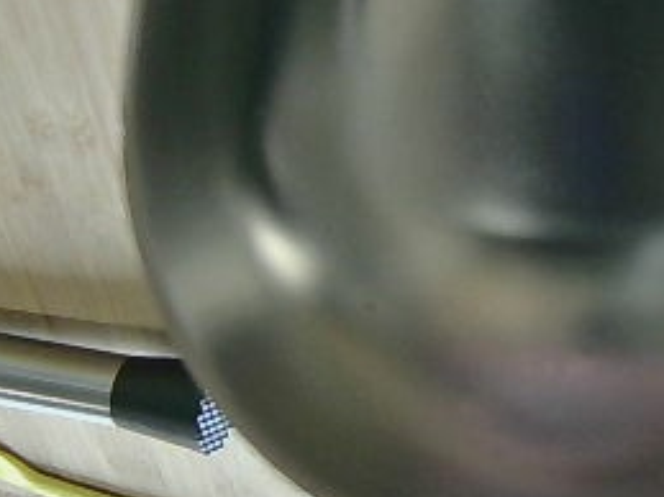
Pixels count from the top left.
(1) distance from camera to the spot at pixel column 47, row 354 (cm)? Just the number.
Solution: 42.5
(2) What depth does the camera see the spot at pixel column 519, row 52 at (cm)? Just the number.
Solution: 11.9
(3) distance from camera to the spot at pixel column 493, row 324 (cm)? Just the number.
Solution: 12.1
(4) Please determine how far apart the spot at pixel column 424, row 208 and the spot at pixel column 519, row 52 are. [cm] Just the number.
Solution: 1.9
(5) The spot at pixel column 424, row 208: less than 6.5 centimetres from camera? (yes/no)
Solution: no
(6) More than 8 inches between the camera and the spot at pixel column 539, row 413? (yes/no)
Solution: no
